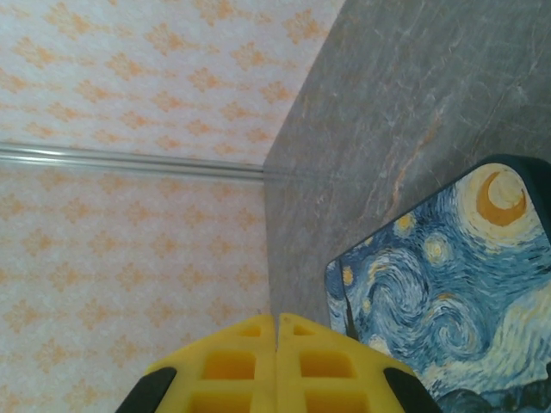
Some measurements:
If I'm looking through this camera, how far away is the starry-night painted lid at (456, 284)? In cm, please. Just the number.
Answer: 13.8
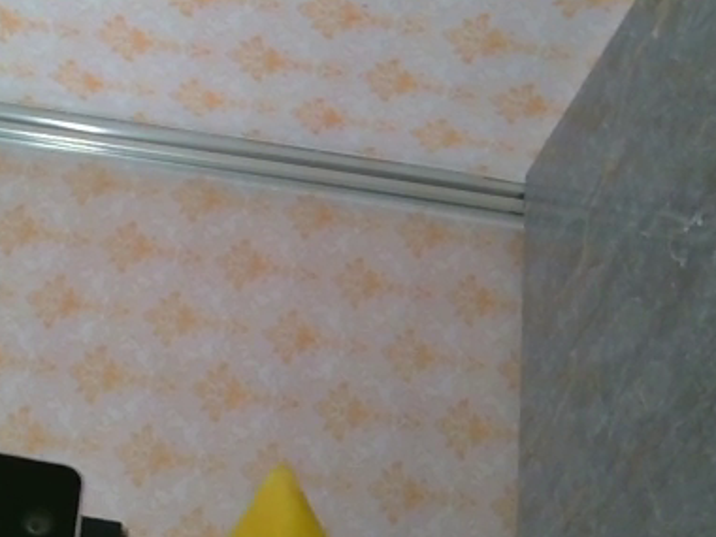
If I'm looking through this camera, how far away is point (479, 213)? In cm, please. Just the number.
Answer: 83.0
